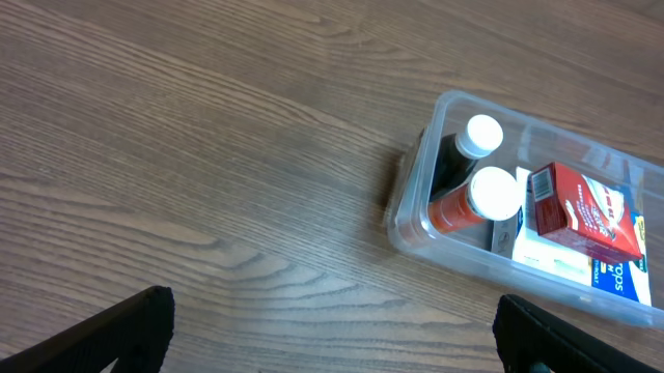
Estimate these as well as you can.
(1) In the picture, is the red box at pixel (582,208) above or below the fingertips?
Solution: above
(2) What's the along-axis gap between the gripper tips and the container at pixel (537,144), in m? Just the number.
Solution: 0.221
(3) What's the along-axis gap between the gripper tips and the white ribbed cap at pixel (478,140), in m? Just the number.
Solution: 0.168
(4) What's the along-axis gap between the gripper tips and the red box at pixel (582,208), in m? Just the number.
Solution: 0.192
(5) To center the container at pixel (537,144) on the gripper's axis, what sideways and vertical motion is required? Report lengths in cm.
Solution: right by 18.7 and down by 2.7
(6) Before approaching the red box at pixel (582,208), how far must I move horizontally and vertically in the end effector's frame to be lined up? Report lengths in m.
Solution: right by 0.225 and down by 0.078
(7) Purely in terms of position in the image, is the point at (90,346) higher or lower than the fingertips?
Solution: lower
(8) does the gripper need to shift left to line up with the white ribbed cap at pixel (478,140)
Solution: no
